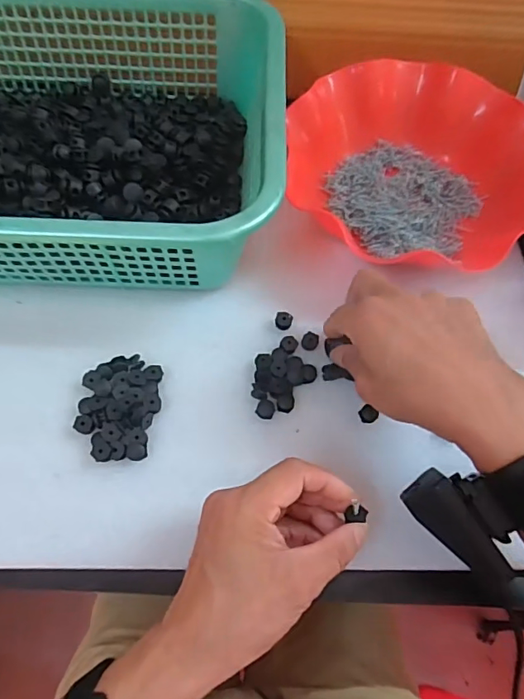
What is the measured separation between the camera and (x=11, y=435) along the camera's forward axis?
360mm

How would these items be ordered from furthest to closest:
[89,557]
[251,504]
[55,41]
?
1. [55,41]
2. [89,557]
3. [251,504]

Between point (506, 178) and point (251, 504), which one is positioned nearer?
point (251, 504)

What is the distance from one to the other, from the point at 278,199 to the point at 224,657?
0.899 feet

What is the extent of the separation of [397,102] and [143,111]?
24.3 centimetres

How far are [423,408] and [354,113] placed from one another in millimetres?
319

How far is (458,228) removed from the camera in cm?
46.4

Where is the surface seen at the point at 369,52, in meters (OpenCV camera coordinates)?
(0.107, -0.296, 0.531)

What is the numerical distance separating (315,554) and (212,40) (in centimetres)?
47.0

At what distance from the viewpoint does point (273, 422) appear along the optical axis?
1.222ft

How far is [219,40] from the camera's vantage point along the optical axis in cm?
49.9

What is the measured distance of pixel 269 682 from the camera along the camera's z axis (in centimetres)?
47.7

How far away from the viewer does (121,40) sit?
503mm

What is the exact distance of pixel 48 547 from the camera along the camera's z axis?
1.078 ft

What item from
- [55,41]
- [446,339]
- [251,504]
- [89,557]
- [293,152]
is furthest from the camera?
[55,41]

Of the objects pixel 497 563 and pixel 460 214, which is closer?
pixel 497 563

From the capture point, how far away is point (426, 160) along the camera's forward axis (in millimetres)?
497

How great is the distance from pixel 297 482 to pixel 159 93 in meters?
0.434

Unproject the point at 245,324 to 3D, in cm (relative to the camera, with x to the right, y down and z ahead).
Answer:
(-1.3, -1.9, 40.9)

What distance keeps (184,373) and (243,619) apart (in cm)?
18.6

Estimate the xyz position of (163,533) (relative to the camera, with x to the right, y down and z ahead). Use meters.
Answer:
(-0.066, 0.124, 0.335)

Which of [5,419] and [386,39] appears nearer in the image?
[5,419]

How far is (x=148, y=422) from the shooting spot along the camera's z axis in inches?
14.29
